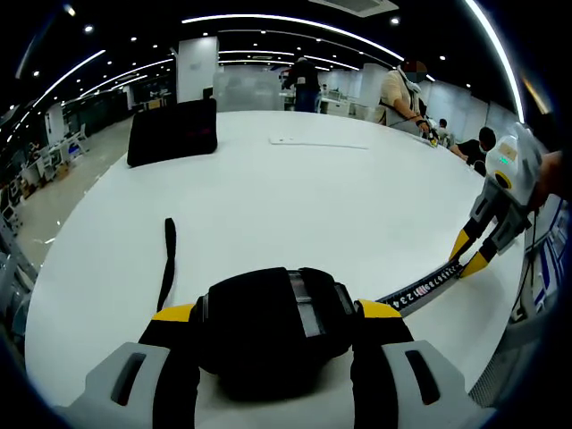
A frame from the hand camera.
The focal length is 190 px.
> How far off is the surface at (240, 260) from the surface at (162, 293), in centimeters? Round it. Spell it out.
nine centimetres
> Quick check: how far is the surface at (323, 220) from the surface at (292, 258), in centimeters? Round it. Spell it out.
eight centimetres
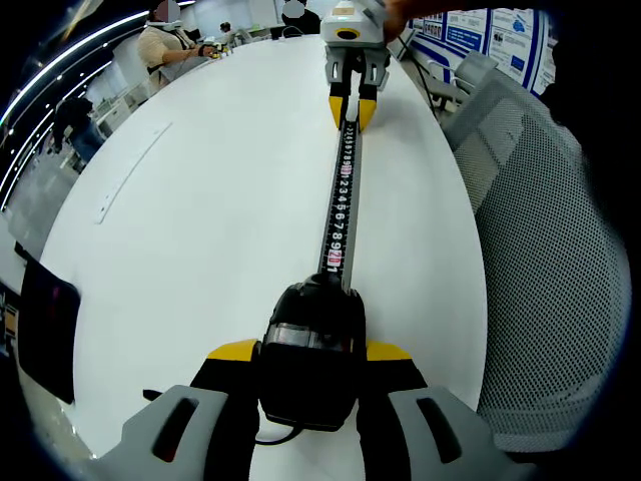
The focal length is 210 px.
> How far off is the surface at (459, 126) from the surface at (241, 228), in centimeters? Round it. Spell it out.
thirty-six centimetres
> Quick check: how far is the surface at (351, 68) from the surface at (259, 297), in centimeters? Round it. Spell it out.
thirty-two centimetres
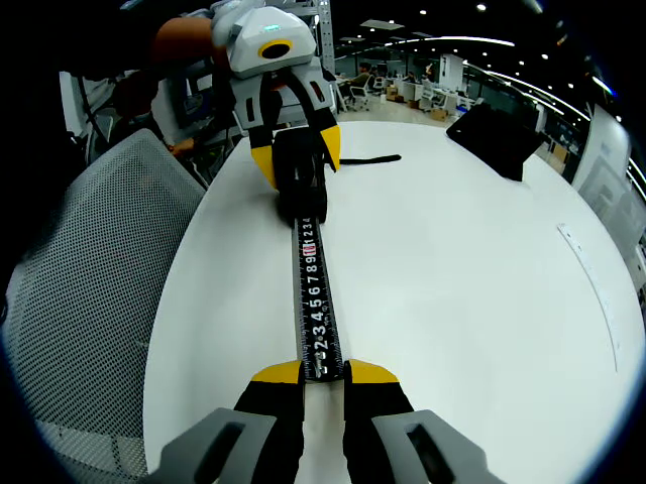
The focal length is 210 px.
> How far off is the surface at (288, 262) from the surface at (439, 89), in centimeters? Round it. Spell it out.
four hundred fifty-one centimetres
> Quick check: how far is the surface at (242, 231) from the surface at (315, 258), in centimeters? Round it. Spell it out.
ten centimetres
